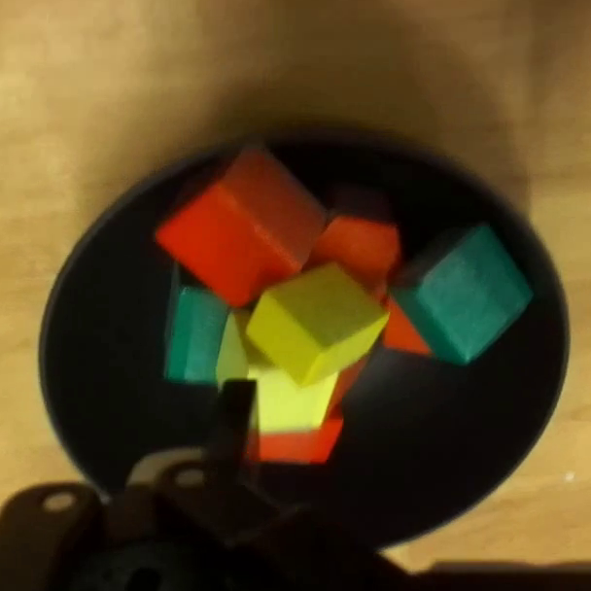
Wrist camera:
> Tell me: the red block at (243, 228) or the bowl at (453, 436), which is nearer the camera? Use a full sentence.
Of the red block at (243, 228) and the bowl at (453, 436), the shallower in depth is the red block.
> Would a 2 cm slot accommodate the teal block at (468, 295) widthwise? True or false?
false
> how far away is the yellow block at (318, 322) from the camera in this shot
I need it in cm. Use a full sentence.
Relative to the camera, the yellow block at (318, 322) sits at a depth of 22.1 cm.
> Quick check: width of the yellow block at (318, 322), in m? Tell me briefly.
Width-wise, the yellow block at (318, 322) comes in at 0.040 m.
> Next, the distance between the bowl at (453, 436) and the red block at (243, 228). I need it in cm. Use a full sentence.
The real-world distance between the bowl at (453, 436) and the red block at (243, 228) is approximately 12.3 cm.
